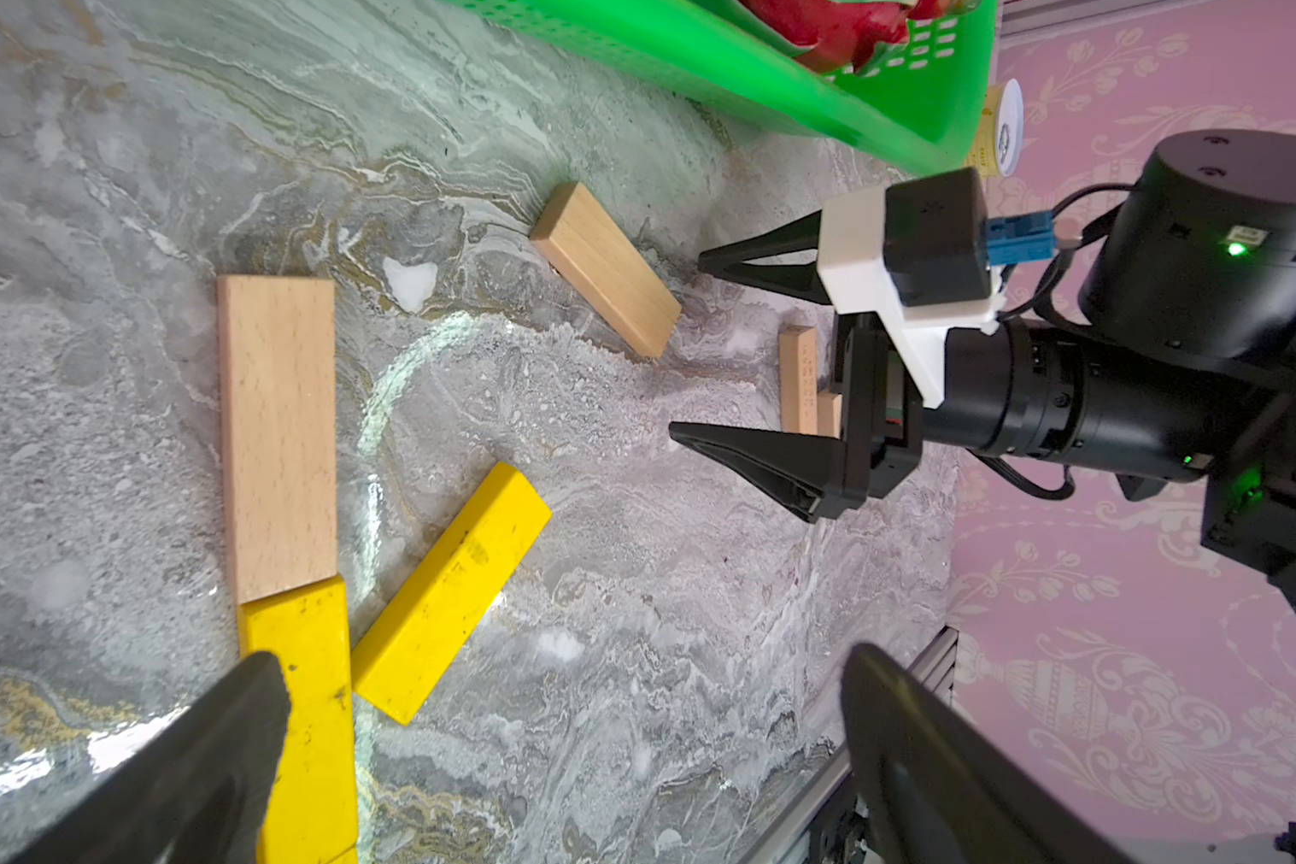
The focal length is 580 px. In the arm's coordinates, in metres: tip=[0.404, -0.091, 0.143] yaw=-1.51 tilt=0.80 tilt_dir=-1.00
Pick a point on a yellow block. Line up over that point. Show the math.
Yellow block: pixel (409, 647)
Where the gripper would land: (323, 489)
Offset right in the image ≈ 0.027 m
Offset up in the image ≈ -0.062 m
Image right, in the arm's axes = (cos(yaw), sin(yaw)) = (cos(-1.51), sin(-1.51)) = (0.061, -0.998)
Image up, in the arm's axes = (-sin(yaw), cos(yaw)) = (0.998, 0.061)
Move = offset right * image right + offset up * image up = 0.027 * (0.061, -0.998) + (-0.062) * (0.998, 0.061) = (-0.060, -0.031) m
Target = tip + move = (0.404, -0.091) + (-0.060, -0.031) = (0.344, -0.122) m
Distance to move = sqrt((-0.060)^2 + (-0.031)^2) = 0.068 m
Lined up to begin with (within 0.02 m)? 0.068 >= 0.02, so no
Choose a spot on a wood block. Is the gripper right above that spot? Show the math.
Wood block: pixel (580, 238)
Where the gripper would land: (323, 489)
Offset right in the image ≈ 0.109 m
Offset up in the image ≈ 0.077 m
Image right, in the arm's axes = (cos(yaw), sin(yaw)) = (cos(-1.51), sin(-1.51)) = (0.061, -0.998)
Image up, in the arm's axes = (-sin(yaw), cos(yaw)) = (0.998, 0.061)
Move = offset right * image right + offset up * image up = 0.109 * (0.061, -0.998) + 0.077 * (0.998, 0.061) = (0.083, -0.104) m
Target = tip + move = (0.404, -0.091) + (0.083, -0.104) = (0.487, -0.195) m
Distance to move = sqrt(0.083^2 + (-0.104)^2) = 0.133 m
Lined up (within 0.02 m)? 0.133 >= 0.02, so no
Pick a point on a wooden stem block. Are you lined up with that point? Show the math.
Wooden stem block: pixel (796, 344)
Where the gripper would land: (323, 489)
Offset right in the image ≈ 0.304 m
Offset up in the image ≈ 0.019 m
Image right, in the arm's axes = (cos(yaw), sin(yaw)) = (cos(-1.51), sin(-1.51)) = (0.061, -0.998)
Image up, in the arm's axes = (-sin(yaw), cos(yaw)) = (0.998, 0.061)
Move = offset right * image right + offset up * image up = 0.304 * (0.061, -0.998) + 0.019 * (0.998, 0.061) = (0.038, -0.302) m
Target = tip + move = (0.404, -0.091) + (0.038, -0.302) = (0.442, -0.393) m
Distance to move = sqrt(0.038^2 + (-0.302)^2) = 0.304 m
Lined up (within 0.02 m)? 0.304 >= 0.02, so no
